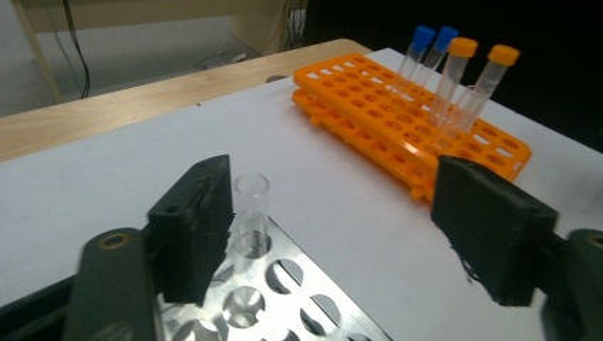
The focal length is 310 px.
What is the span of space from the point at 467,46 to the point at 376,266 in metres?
0.20

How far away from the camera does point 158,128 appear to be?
0.32 metres

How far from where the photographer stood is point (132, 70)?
64.74 inches

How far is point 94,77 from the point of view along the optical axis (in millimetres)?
1538

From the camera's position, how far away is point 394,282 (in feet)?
0.78

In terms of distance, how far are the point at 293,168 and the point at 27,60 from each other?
1994 mm

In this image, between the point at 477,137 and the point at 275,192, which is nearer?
the point at 275,192

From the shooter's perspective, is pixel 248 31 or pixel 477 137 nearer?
pixel 477 137

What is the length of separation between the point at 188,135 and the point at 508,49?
12.39 inches

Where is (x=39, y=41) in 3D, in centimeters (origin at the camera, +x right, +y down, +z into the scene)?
(-99.4, -48.9, 116.2)

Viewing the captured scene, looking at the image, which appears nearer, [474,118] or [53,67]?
[474,118]

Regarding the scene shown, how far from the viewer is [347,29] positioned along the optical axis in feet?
4.46

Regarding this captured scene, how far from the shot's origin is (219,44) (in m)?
2.02

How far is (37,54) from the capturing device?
46.74 inches

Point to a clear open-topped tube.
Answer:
(252, 213)

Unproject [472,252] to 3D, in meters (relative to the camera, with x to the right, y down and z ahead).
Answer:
(0.047, 0.022, 0.083)

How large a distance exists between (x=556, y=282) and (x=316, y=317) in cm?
9.5

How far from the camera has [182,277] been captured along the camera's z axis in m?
0.07
